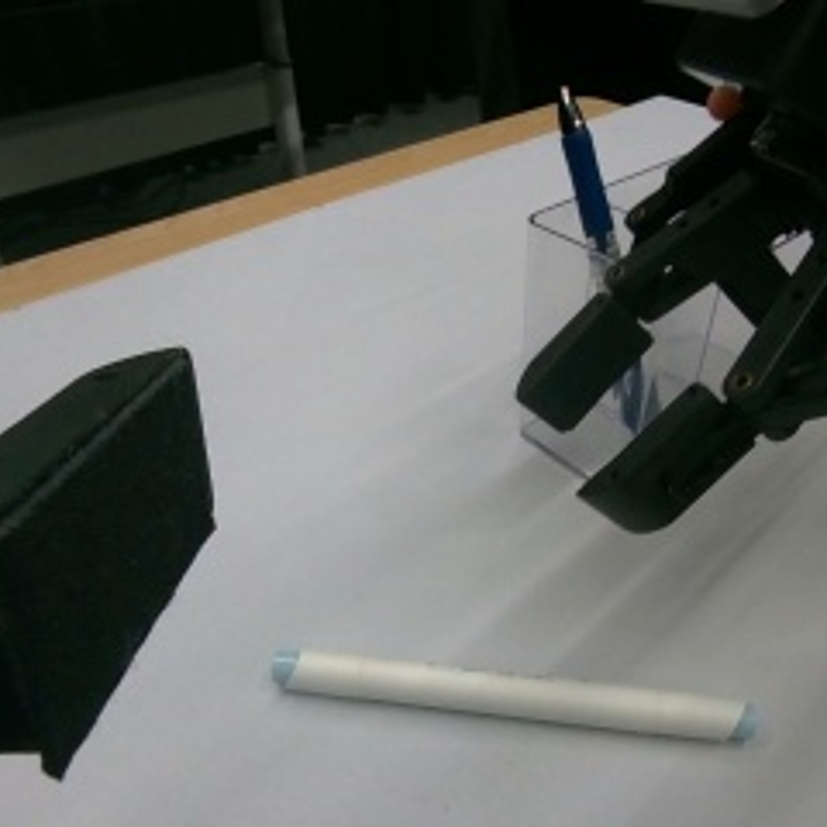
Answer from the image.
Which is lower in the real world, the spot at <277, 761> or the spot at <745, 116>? the spot at <277, 761>
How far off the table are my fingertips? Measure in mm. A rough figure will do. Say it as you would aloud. one hundred forty-eight millimetres
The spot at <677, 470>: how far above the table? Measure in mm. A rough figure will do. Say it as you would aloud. ninety-six millimetres
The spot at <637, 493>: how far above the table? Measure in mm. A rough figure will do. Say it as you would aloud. ninety-two millimetres
